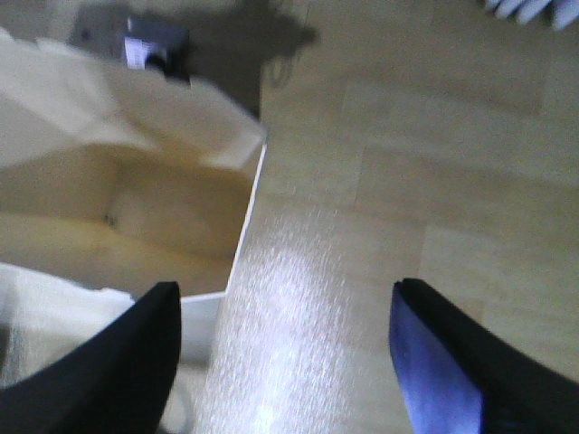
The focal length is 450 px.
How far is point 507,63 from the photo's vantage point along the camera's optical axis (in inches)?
34.92

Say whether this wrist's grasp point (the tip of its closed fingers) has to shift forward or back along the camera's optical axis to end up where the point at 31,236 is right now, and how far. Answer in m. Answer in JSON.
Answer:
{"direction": "forward", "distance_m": 0.407}

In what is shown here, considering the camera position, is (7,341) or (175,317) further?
(7,341)

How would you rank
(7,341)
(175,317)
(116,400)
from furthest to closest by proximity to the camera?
(7,341), (175,317), (116,400)

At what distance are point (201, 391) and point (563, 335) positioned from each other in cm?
65.9

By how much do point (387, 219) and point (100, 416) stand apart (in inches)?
31.68

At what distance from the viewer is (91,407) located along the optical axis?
6.5cm

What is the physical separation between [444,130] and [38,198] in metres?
0.695

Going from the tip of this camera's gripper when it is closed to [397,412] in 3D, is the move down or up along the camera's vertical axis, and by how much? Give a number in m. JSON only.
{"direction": "down", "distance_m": 0.319}

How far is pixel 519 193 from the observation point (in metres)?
0.854

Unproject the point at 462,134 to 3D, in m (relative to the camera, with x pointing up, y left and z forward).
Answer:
(0.131, -0.328, 0.863)

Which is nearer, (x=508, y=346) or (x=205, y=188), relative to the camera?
(x=508, y=346)

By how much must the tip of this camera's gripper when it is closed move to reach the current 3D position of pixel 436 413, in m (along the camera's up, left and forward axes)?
(-0.013, -0.029, -0.028)

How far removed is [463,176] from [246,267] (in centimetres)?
44.4

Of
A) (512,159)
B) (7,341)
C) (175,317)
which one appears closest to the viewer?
(175,317)

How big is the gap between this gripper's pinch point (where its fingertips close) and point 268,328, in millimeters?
724

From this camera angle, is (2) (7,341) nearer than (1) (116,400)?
No

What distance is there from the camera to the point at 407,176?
85.8cm

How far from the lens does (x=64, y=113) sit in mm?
544

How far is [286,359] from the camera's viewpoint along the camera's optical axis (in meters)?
0.811

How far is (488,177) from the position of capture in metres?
0.855

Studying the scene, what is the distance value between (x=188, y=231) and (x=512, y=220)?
60.6cm

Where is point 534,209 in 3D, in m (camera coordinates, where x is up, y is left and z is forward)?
(-0.012, -0.457, 0.851)

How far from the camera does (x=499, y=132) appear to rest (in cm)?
86.5

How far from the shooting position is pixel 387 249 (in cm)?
84.2

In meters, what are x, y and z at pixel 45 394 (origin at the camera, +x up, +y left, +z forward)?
(-0.029, 0.037, 0.067)

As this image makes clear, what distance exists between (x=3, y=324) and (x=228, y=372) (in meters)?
0.365
